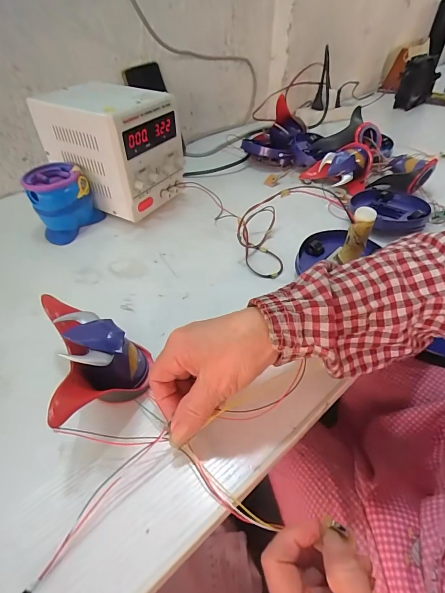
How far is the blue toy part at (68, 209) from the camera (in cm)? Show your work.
Edges: (34, 167), (72, 241)
Physical size ≈ 12.1 cm
Size in pixels = √((72 - 34)² + (241 - 167)²) = 83 px
Focal length ≈ 330 px
Distance = focal length · physical size / size in pixels = 330 · 12.1 / 83 = 48.1 cm
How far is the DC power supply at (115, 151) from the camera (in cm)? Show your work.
Edges: (41, 143), (182, 144)
Physical size ≈ 21.9 cm
Size in pixels = √((182 - 41)² + (144 - 143)²) = 141 px
Distance = focal length · physical size / size in pixels = 330 · 21.9 / 141 = 51.3 cm
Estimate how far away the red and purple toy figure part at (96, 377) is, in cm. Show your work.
Edges: (52, 296), (52, 428)
Physical size ≈ 11.7 cm
Size in pixels = 428 - 296 = 132 px
Distance = focal length · physical size / size in pixels = 330 · 11.7 / 132 = 29.2 cm
